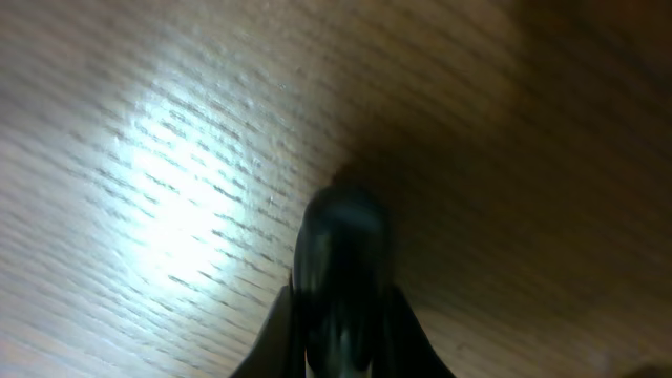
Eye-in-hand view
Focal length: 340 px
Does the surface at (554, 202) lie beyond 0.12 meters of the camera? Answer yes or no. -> No.
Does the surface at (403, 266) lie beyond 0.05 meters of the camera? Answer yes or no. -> Yes.
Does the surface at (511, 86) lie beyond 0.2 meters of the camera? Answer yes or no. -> No.
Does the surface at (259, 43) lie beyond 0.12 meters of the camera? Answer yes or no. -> No.
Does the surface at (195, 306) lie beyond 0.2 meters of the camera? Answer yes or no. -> No.
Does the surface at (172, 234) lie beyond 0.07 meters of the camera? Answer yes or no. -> Yes.
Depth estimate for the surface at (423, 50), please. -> 0.074 meters.
